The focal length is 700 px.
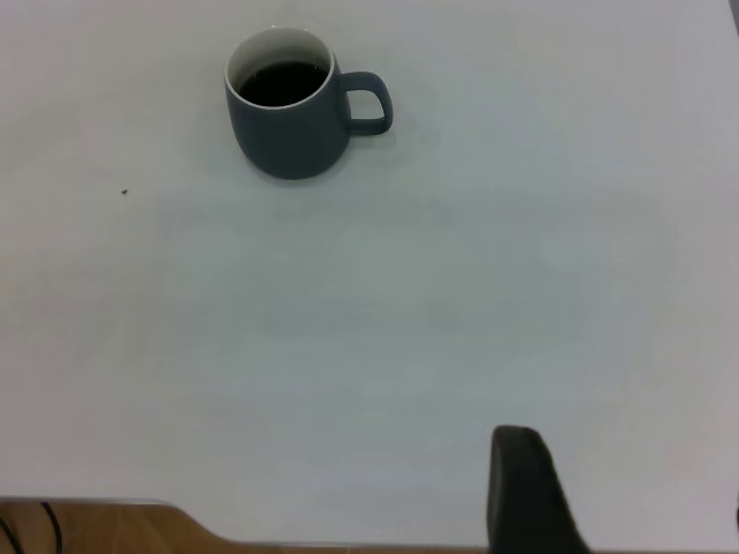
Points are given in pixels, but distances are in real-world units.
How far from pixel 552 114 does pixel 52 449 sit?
0.473m

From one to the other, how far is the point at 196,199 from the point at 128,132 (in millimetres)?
96

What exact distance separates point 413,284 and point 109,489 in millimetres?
260

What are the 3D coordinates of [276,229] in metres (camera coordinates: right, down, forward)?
(-0.070, -0.044, 0.566)

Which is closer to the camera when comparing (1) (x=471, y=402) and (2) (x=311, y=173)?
(1) (x=471, y=402)

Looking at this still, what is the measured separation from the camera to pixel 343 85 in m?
0.552

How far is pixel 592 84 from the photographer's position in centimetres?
61.9

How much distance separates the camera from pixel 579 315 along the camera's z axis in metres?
0.523

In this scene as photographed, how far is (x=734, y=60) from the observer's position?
0.626 m

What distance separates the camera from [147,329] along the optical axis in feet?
1.740

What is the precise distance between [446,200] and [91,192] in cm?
29.4

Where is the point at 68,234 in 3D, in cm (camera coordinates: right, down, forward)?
(-23.7, -3.9, 57.0)

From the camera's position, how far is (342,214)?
57.0 cm

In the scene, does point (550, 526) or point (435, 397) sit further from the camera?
point (435, 397)

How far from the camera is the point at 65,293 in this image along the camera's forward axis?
546mm

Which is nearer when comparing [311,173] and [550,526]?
[550,526]

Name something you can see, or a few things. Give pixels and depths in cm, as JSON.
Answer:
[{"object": "cup", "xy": [289, 127], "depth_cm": 52.9}]

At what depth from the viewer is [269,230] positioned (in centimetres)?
56.5
